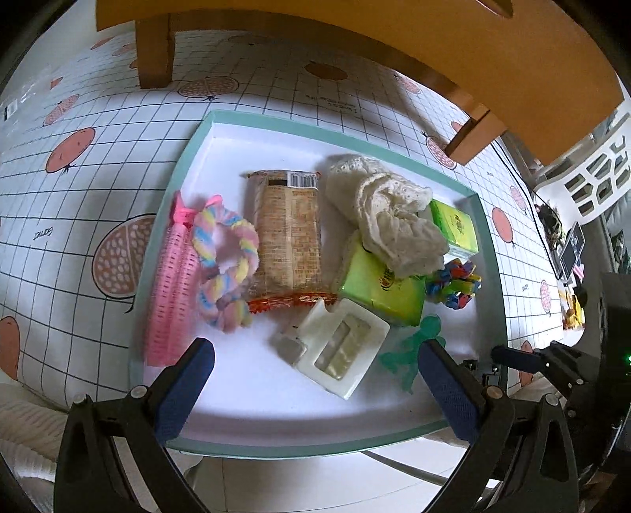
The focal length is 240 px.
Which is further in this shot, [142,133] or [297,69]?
[297,69]

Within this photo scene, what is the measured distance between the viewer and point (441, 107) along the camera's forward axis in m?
0.338

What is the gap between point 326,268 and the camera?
0.160m

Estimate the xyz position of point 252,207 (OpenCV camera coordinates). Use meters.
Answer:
(-0.043, -0.043, 0.163)

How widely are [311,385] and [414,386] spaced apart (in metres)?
0.082

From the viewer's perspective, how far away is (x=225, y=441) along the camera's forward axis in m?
0.113

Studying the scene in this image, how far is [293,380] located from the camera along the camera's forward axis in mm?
137

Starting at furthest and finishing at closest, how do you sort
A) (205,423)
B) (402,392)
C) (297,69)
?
(297,69) → (402,392) → (205,423)

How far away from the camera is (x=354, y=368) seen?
0.424ft

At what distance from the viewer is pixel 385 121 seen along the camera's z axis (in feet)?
0.817

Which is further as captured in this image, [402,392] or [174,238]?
[402,392]

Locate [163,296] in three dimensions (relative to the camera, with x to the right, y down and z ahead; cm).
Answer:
(-8.0, 1.5, 11.1)

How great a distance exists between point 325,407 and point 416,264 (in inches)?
4.31

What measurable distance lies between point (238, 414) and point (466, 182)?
0.363 m

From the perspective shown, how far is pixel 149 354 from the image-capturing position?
0.334 ft

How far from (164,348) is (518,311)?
1.238 feet

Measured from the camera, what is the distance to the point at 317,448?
123 mm
